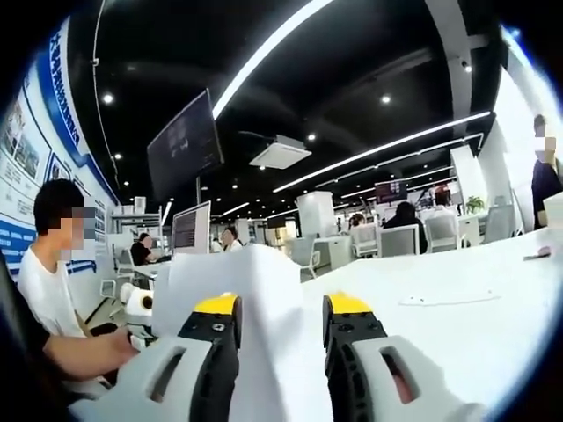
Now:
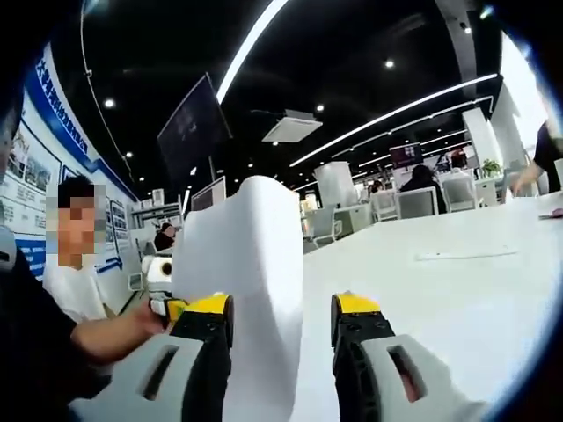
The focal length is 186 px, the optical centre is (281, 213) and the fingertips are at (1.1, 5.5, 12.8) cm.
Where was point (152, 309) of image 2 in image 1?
[134, 344]
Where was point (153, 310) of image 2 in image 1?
[135, 345]
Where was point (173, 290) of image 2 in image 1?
[153, 324]
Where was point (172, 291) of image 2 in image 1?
[152, 325]
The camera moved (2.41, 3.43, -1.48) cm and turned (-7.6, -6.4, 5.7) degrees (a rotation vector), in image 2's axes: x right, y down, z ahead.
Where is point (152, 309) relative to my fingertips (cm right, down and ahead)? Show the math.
In image 1: (134, 344)
Lens distortion: too large to triangulate
Depth by eye ≈ 21.8 cm
Right of the camera ≈ -21.2 cm
Down from the camera ≈ 15.8 cm
Offset = (right, down, depth) - fingertips = (-21.2, 15.8, 21.8) - (1.1, 5.5, 12.8) = (-22.3, 10.3, 9.0) cm
If I closed now, would that point be between the fingertips? no
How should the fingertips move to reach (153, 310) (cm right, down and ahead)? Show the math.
In image 1: (135, 345)
Lens distortion: too large to triangulate
Depth by eye ≈ 21.4 cm
Right of the camera ≈ -20.7 cm
Down from the camera ≈ 15.7 cm
Offset = (right, down, depth) - fingertips = (-20.7, 15.7, 21.4) - (1.1, 5.5, 12.8) = (-21.8, 10.2, 8.6) cm
If I closed now, would that point be between the fingertips? no
